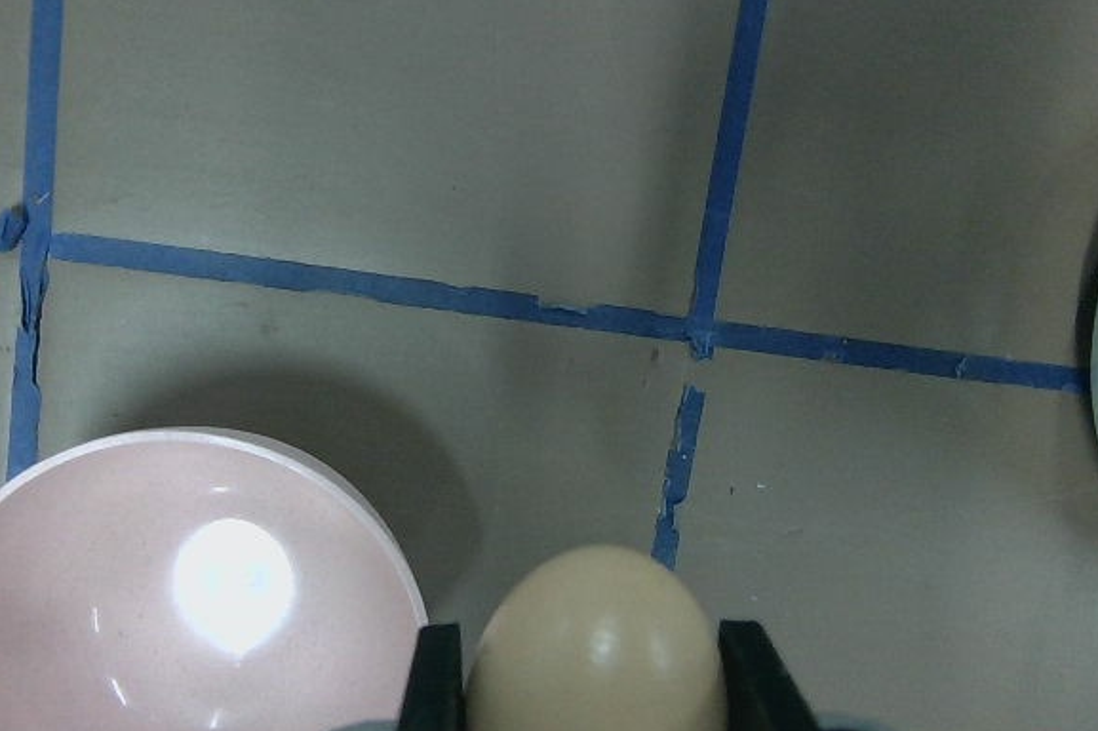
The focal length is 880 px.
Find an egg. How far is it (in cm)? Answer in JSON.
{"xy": [596, 690], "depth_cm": 13.4}
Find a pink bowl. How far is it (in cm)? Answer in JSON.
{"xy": [168, 604], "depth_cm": 32.1}
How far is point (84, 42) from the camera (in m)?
0.29
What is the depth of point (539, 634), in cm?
14.1
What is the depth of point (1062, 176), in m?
0.33
